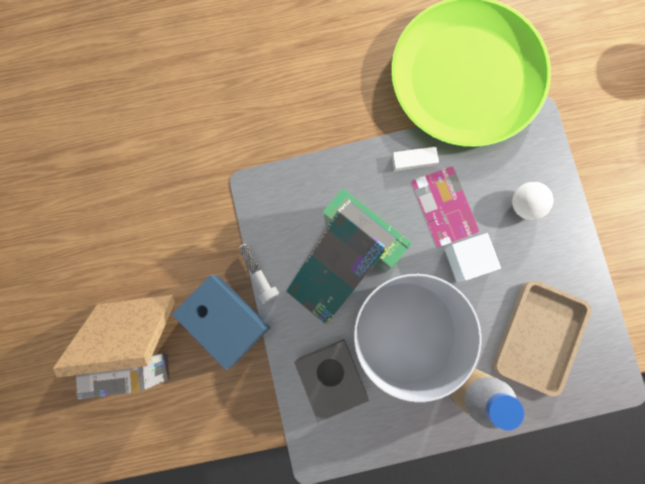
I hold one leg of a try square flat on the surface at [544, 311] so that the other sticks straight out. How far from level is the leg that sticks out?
90 degrees
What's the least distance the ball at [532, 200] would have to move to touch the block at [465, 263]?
5 centimetres
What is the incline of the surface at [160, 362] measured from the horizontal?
90 degrees
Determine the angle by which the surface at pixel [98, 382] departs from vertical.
90 degrees
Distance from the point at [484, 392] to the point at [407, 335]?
13 centimetres
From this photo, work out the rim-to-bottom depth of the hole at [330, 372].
3 centimetres
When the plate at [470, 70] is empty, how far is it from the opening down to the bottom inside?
2 centimetres
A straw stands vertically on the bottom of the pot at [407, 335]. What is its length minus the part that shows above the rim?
9 centimetres
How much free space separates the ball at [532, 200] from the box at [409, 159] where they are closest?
9 centimetres
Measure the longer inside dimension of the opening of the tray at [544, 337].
10 centimetres
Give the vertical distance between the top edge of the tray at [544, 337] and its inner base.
1 centimetre
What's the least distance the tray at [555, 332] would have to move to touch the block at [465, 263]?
4 centimetres
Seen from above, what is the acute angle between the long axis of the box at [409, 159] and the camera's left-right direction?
7 degrees
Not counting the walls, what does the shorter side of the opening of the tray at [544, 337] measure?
7 centimetres
